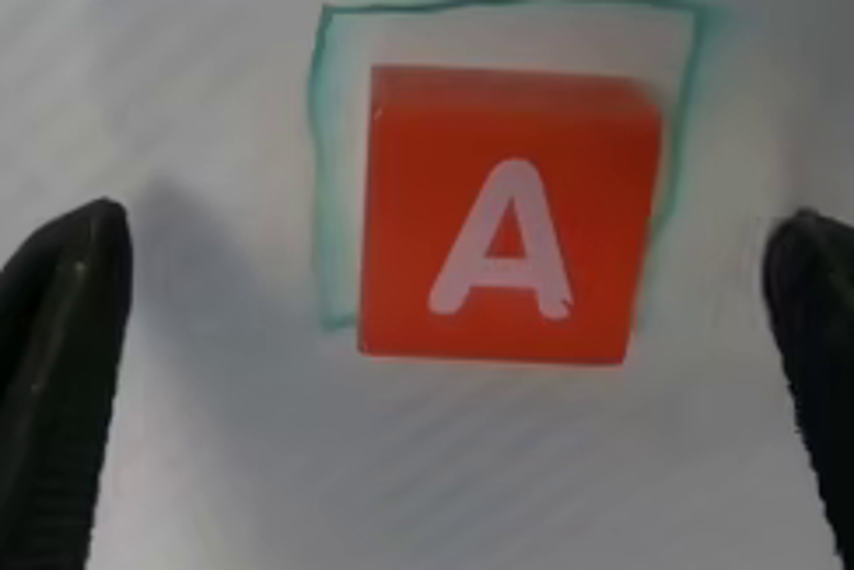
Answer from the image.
**Am I right that the block is wider than 54 millimetres?
A) Yes
B) No**
B

